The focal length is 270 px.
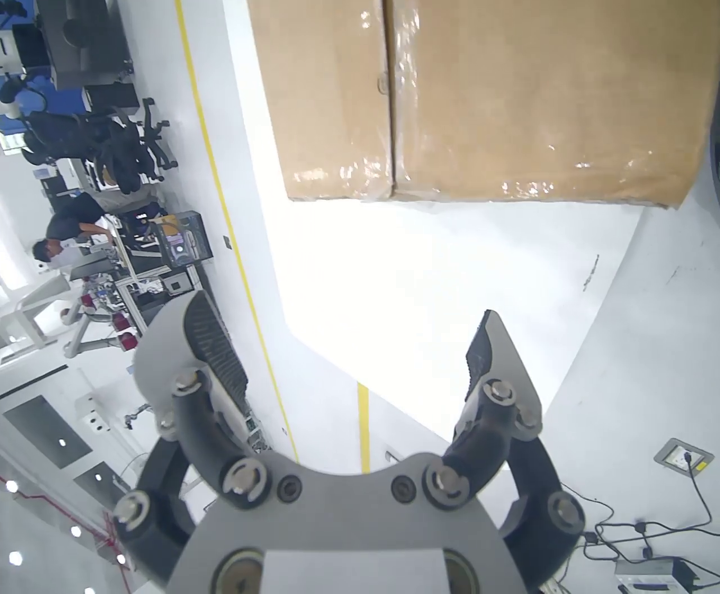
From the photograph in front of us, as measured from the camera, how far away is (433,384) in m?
0.454

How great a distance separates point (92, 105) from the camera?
2.432 meters

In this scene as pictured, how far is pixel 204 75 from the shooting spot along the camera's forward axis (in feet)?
5.382

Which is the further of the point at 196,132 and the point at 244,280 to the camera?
the point at 244,280

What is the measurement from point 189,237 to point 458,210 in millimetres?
3001

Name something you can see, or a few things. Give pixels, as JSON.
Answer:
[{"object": "box", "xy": [507, 95]}]

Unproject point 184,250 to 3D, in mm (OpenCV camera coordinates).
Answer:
(-1700, -520, 2694)

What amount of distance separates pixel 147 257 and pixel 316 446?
277.8 centimetres

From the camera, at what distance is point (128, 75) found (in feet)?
8.438

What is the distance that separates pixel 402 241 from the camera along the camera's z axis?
14.80 inches

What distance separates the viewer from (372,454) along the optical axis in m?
2.161

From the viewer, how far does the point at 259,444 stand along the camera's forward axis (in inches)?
200.30

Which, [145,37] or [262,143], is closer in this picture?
[262,143]

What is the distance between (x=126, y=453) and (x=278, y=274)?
8.405 meters

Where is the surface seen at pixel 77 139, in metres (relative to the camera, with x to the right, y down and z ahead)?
(-2.267, -1.340, 2.020)

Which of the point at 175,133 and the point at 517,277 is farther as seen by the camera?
the point at 175,133

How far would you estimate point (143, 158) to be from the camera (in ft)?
8.146

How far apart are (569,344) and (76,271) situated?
3892 mm
